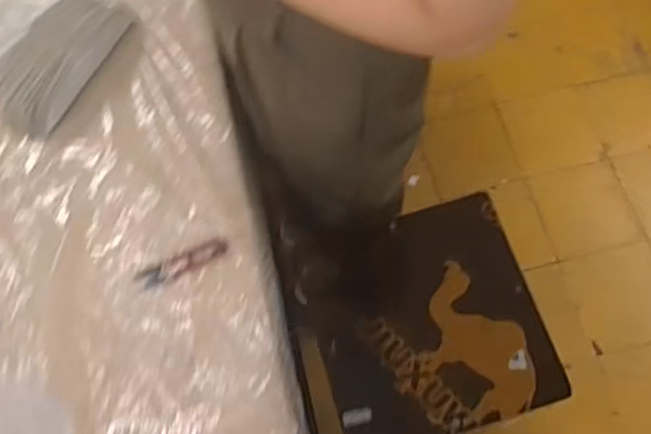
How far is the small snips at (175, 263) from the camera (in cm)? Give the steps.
Opposite edges: (137, 283), (228, 241)
True size ≈ 10.7 cm
Apparent size = √((228 − 137)² + (283 − 241)²) = 100 px
Focal length ≈ 670 px
Distance from the camera = focal length × true size / apparent size = 670 × 10.7 / 100 = 71.7 cm
